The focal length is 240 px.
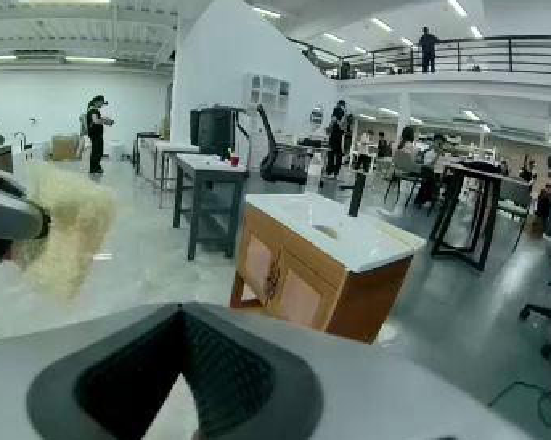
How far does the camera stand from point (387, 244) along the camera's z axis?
0.858 metres

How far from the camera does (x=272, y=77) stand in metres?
4.670

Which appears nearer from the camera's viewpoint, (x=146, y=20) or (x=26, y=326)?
(x=26, y=326)

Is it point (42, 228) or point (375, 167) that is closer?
point (42, 228)

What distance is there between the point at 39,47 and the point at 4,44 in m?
0.859

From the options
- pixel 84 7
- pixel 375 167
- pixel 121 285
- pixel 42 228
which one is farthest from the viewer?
pixel 375 167

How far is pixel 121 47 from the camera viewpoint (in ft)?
11.652

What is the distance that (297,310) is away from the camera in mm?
860

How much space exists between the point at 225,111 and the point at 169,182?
1306mm

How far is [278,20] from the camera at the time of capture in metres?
4.477

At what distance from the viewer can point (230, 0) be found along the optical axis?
130.74 inches

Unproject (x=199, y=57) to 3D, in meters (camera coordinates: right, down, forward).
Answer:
(-1.061, -2.663, 3.288)

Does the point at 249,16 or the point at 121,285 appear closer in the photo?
the point at 121,285

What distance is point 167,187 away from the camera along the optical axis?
3036mm

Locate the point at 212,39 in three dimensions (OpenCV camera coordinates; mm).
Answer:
(-843, -3033, 3335)

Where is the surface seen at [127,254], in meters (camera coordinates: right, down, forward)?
(-1.190, 0.324, 1.752)

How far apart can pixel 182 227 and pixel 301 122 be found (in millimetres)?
4228

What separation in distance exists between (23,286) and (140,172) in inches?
112.39

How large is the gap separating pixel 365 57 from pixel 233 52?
4321 mm

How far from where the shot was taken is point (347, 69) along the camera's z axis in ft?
20.332

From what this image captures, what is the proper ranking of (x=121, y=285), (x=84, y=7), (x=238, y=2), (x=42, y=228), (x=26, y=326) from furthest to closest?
(x=238, y=2)
(x=84, y=7)
(x=121, y=285)
(x=26, y=326)
(x=42, y=228)

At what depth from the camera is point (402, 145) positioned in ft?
12.610

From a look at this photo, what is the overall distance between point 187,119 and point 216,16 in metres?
1.939
